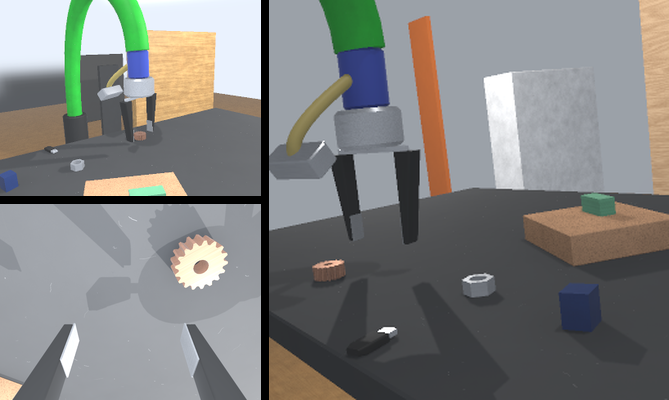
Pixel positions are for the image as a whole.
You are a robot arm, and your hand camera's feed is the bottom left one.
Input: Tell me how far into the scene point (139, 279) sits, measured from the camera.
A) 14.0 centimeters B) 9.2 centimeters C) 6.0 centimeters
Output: A
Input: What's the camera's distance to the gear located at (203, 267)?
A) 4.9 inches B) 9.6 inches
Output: A
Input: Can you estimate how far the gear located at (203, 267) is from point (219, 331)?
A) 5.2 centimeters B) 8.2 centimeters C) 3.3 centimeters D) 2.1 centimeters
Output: B
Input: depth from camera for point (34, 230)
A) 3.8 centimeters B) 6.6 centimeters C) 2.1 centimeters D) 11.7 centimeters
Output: D
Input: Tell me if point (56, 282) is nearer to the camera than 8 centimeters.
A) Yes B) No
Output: B
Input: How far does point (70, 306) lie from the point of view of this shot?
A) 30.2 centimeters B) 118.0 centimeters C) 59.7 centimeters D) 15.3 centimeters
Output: D
